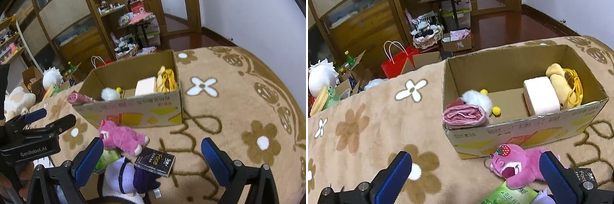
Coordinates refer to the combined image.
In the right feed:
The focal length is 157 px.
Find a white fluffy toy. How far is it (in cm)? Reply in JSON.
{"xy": [476, 99], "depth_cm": 27.2}
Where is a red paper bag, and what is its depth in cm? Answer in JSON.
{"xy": [397, 65], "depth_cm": 75.1}
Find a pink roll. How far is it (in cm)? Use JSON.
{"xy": [464, 116], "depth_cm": 15.3}
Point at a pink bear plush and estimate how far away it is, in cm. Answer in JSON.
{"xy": [513, 167], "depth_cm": 19.4}
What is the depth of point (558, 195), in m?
0.073
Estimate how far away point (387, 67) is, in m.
0.752
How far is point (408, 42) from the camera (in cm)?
113.0
